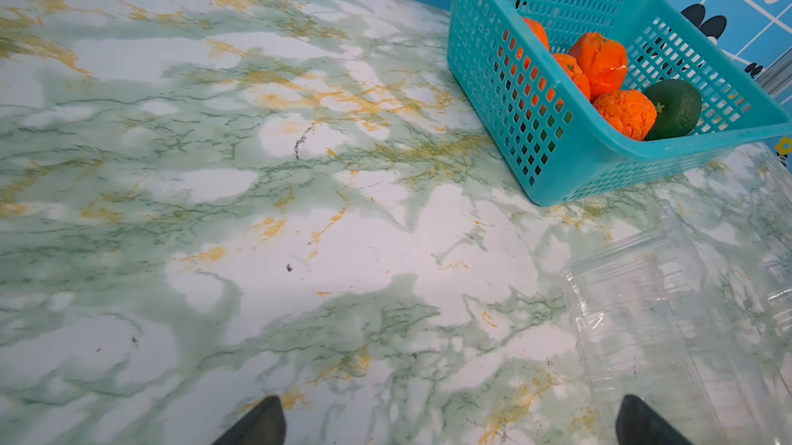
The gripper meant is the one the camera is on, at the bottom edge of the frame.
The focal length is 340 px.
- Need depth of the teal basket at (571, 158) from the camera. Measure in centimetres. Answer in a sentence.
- From the lens, the teal basket is about 24.3 cm away.
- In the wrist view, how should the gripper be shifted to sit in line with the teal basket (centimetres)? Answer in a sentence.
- The horizontal and vertical correction to target the teal basket is 9.0 cm to the right and 1.6 cm up.
